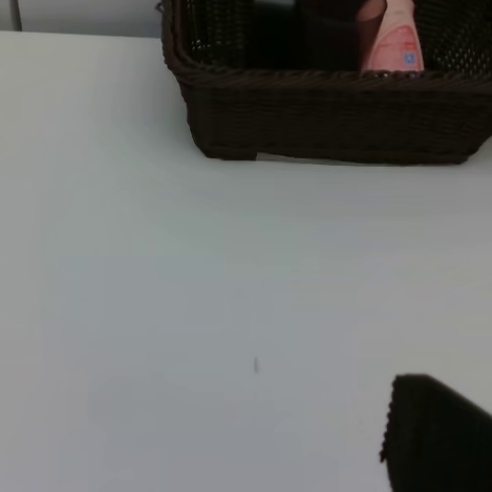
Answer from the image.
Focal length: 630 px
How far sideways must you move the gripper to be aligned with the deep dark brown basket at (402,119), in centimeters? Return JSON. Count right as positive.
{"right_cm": 18.1}
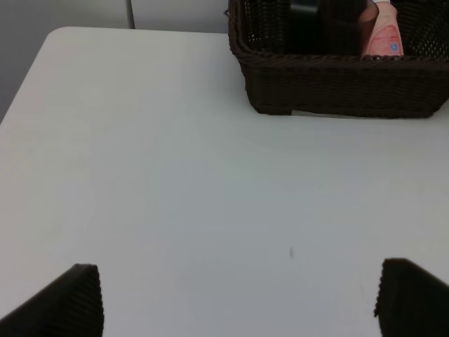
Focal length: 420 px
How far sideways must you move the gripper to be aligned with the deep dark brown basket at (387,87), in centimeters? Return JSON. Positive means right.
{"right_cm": 18.0}
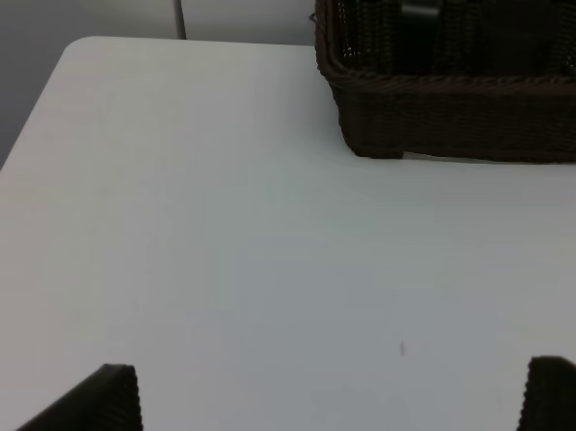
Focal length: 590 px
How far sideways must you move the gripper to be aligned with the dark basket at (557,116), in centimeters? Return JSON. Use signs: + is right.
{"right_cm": 19.5}
